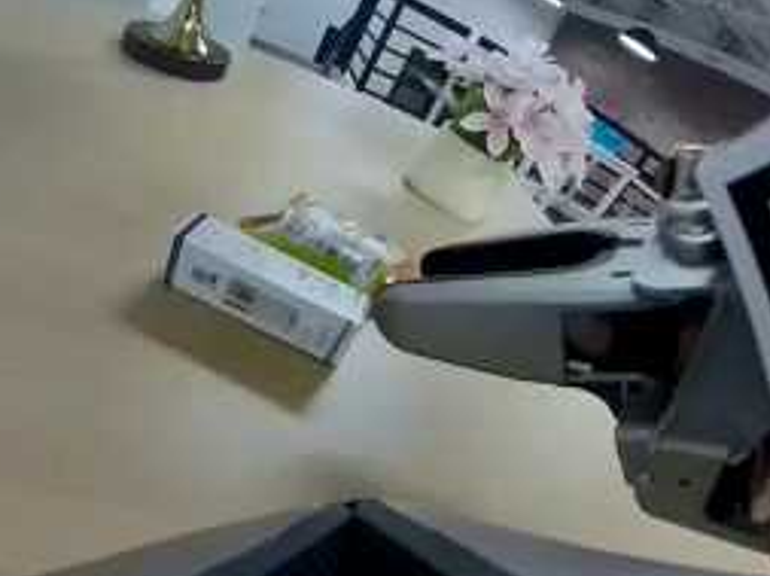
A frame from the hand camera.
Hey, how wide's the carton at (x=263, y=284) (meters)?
0.041
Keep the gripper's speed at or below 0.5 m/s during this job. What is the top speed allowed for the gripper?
The gripper may move at up to 0.5 m/s.
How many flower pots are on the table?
One
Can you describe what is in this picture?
A gripper reaches toward a white box and a shiny packet on a pale table, with a pot of pink flowers and a gold-stemmed object on a dark base further back.
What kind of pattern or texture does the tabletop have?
Faint, light wood grain
